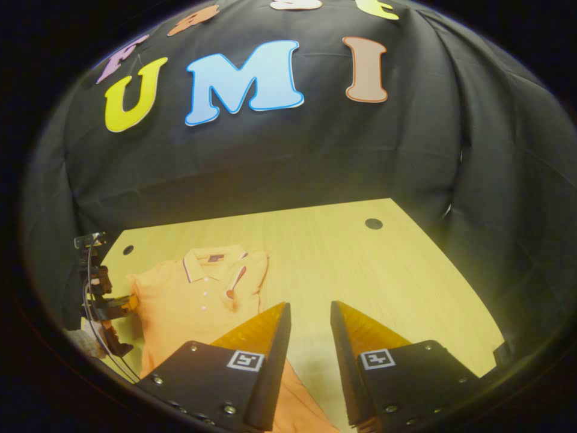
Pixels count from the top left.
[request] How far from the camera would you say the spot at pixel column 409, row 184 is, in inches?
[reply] Roughly 24.3 in from the viewpoint.
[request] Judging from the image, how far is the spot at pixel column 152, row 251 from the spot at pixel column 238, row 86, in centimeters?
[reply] Just about 64.4 cm.
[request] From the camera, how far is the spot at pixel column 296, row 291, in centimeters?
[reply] That's 37.6 cm.
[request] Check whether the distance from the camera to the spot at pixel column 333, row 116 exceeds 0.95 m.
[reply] Nope
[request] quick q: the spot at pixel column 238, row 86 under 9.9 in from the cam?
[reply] Nope
